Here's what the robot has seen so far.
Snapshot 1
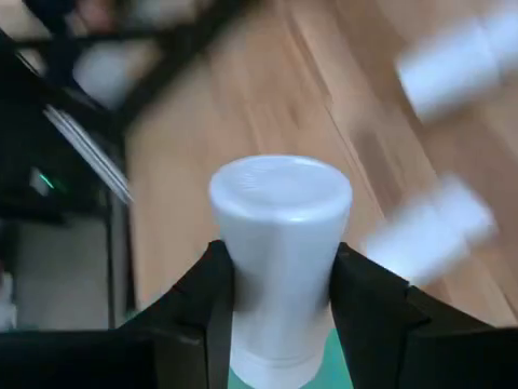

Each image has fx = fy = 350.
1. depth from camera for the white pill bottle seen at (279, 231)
8.1 centimeters
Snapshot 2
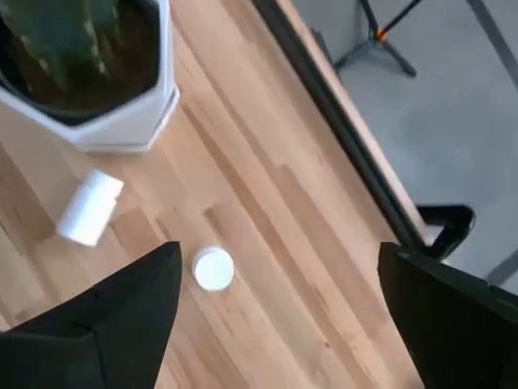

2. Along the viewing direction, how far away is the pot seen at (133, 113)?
26.5 centimeters
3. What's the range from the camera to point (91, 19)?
19.4 centimeters
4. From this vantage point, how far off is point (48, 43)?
19.9 centimeters
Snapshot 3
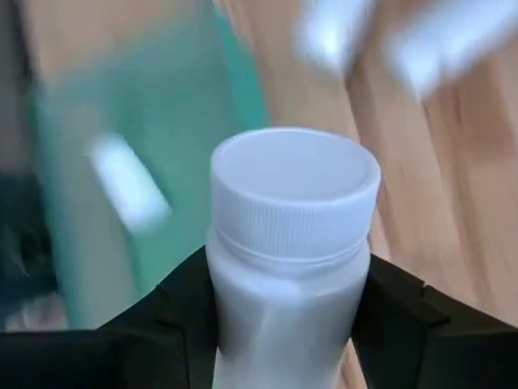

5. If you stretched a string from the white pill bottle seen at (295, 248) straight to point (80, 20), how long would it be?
40.4 centimeters
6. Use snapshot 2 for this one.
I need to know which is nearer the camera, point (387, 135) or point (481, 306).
point (481, 306)
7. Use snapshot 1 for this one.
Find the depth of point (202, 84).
47.7 centimeters
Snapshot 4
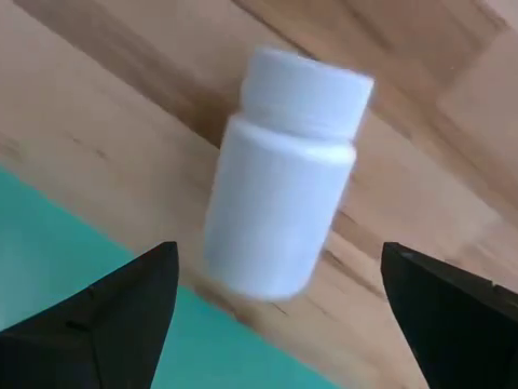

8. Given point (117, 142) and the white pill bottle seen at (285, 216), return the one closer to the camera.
the white pill bottle seen at (285, 216)
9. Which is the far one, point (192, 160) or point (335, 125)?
point (192, 160)
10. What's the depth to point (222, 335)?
15.4 centimeters
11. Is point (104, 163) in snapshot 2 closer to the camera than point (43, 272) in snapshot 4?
no
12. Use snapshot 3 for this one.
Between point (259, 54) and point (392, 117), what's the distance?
11.7 centimeters
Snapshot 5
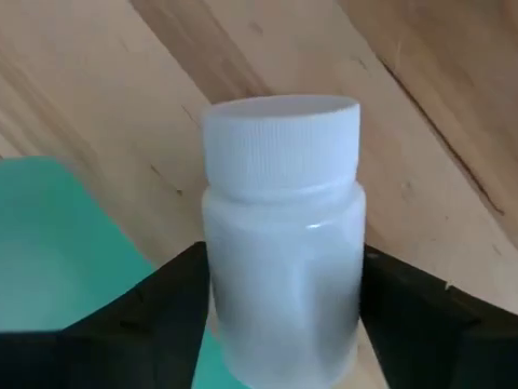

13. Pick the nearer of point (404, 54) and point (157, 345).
point (157, 345)
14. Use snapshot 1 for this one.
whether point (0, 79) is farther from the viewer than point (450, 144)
yes
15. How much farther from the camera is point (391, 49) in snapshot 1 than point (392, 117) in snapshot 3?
5.4 centimeters
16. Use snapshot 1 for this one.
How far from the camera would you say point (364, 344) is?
7.8 centimeters
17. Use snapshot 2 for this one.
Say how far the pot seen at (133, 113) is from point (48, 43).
7.6 centimeters
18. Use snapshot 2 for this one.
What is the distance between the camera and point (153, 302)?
8.2 centimeters
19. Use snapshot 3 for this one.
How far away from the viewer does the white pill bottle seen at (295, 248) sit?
6.8 centimeters
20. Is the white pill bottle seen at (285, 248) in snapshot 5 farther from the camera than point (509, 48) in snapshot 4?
no
